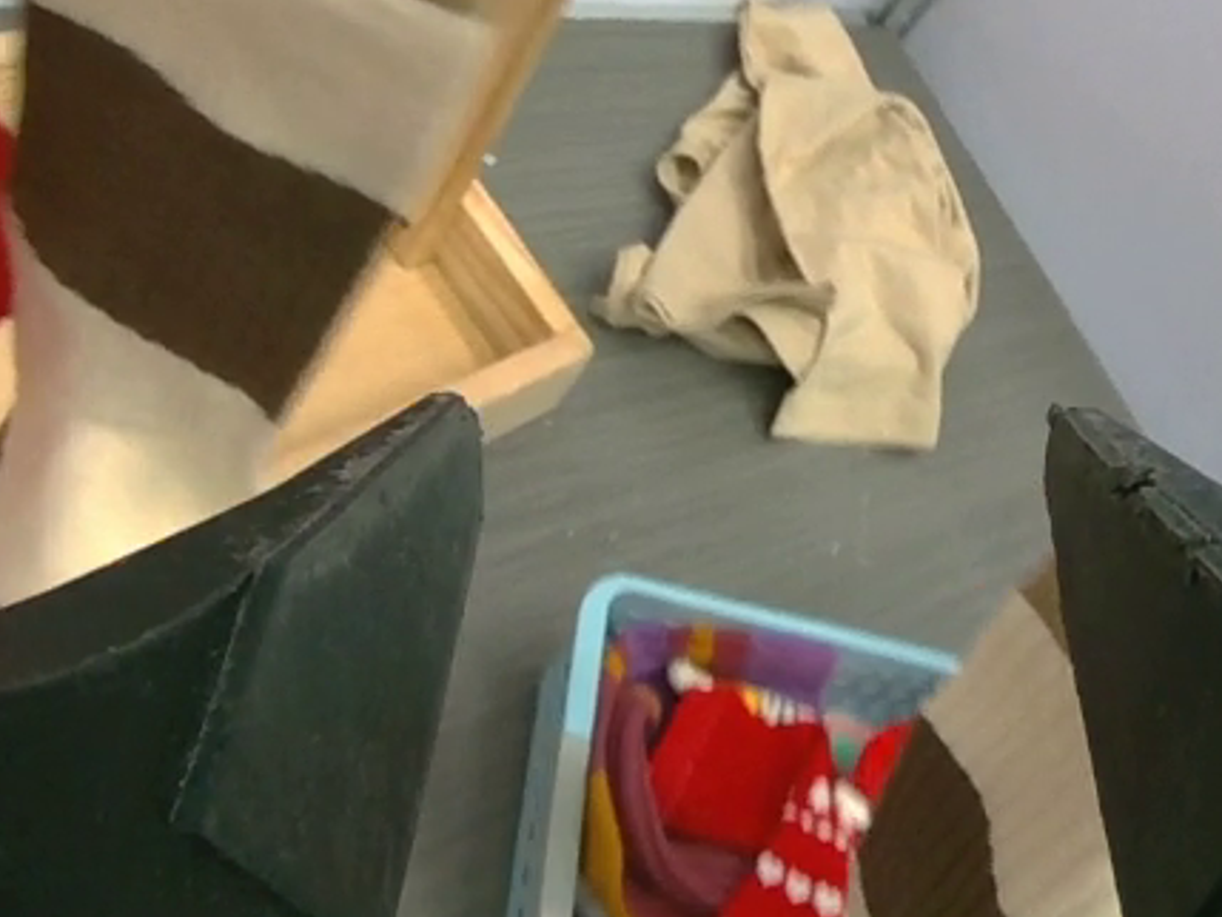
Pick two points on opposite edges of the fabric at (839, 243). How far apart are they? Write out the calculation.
Physical span ≈ 20.4 cm
Opposite edges: (673, 149), (970, 318)
Apparent span = sqrt((970 - 673)^2 + (318 - 149)^2) = 342 px
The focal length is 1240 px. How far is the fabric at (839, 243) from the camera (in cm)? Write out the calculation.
Distance from the camera = focal length * physical span / apparent span = 1240 * 20.4 / 342 = 74.0 cm
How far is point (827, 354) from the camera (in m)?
0.665
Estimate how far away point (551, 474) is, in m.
0.584
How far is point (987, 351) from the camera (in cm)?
80.7
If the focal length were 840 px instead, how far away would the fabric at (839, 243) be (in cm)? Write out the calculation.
Distance from the camera = focal length * physical span / apparent span = 840 * 20.4 / 342 = 50.1 cm
